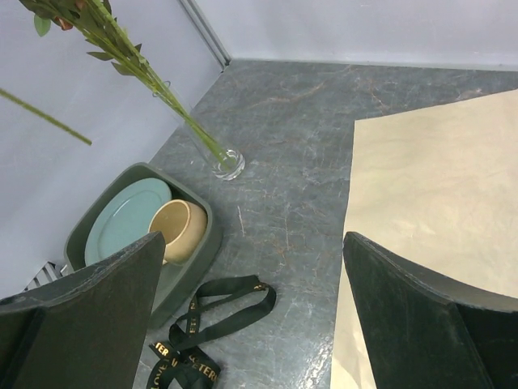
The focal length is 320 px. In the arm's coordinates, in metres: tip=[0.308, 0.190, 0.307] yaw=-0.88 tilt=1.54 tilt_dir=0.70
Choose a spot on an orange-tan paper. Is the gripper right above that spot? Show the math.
Orange-tan paper: pixel (434, 192)
Going straight down, the gripper lands at: (371, 357)
Gap right in the picture ≈ 0.127 m
Gap up in the picture ≈ 0.186 m
Picture right, in the arm's axes = (cos(yaw), sin(yaw)) = (cos(-0.88), sin(-0.88)) = (0.637, -0.771)
Picture up, in the arm's axes = (-sin(yaw), cos(yaw)) = (0.771, 0.637)
Move = gap right * picture right + gap up * picture up = 0.127 * (0.637, -0.771) + 0.186 * (0.771, 0.637) = (0.224, 0.021) m
New position = tip + move = (0.308, 0.190) + (0.224, 0.021) = (0.532, 0.211) m
Length of the move = sqrt(0.224^2 + 0.021^2) = 0.225 m
Lined up (within 0.02 m)? 0.225 >= 0.02, so no
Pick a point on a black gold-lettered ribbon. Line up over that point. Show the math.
Black gold-lettered ribbon: pixel (184, 364)
Going straight down, the gripper lands at: (371, 357)
Gap right in the picture ≈ -0.258 m
Gap up in the picture ≈ 0.015 m, ignoring height (the point only appears below the landing spot because of the viewpoint)
Picture right, in the arm's axes = (cos(yaw), sin(yaw)) = (cos(-0.88), sin(-0.88)) = (0.637, -0.771)
Picture up, in the arm's axes = (-sin(yaw), cos(yaw)) = (0.771, 0.637)
Move = gap right * picture right + gap up * picture up = -0.258 * (0.637, -0.771) + 0.015 * (0.771, 0.637) = (-0.153, 0.208) m
New position = tip + move = (0.308, 0.190) + (-0.153, 0.208) = (0.155, 0.398) m
Length of the move = sqrt((-0.153)^2 + 0.208^2) = 0.258 m
Lined up before the move (within 0.02 m)? 0.258 >= 0.02, so no
